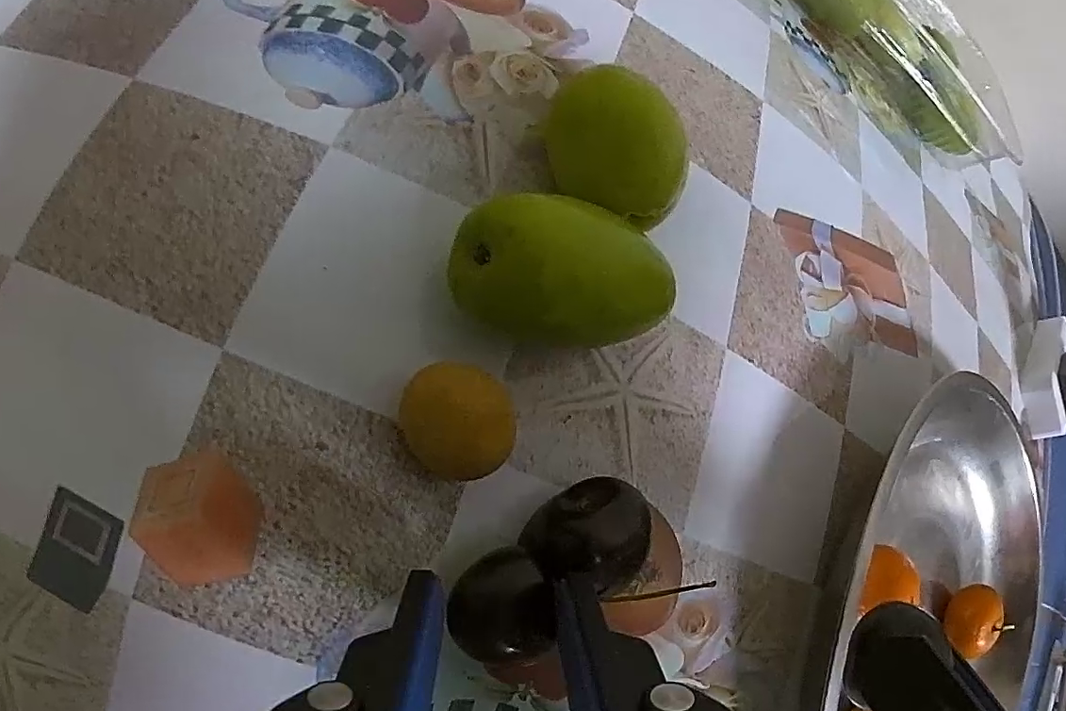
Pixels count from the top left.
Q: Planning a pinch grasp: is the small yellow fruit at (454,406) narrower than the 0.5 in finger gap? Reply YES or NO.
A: NO
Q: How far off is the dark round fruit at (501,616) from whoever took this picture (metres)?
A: 0.122 m
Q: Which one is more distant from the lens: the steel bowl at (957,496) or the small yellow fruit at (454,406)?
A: the steel bowl
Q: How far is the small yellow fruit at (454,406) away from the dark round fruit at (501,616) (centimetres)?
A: 4.7 cm
